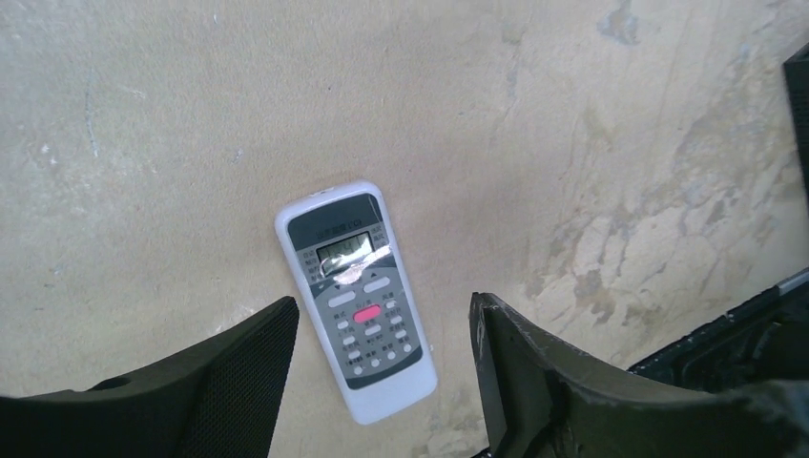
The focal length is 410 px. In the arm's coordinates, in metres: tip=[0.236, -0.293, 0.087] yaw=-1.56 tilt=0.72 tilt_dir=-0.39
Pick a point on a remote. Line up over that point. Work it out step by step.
Remote: pixel (332, 226)
Spot straight below the gripper: (354, 260)
Gap right in the picture ≈ -0.011 m
Gap up in the picture ≈ 0.018 m
Picture right, in the arm's axes = (cos(yaw), sin(yaw)) = (cos(-1.56), sin(-1.56)) = (0.011, -1.000)
Picture up, in the arm's axes = (-sin(yaw), cos(yaw)) = (1.000, 0.011)
Move = gap right × picture right + gap up × picture up = -0.011 × (0.011, -1.000) + 0.018 × (1.000, 0.011) = (0.018, 0.011) m
Target = tip + move = (0.236, -0.293) + (0.018, 0.011) = (0.254, -0.282) m
Length of the move = √(0.018² + 0.011²) = 0.021 m
Lined up already (within 0.02 m)? 0.021 ≥ 0.02, so no
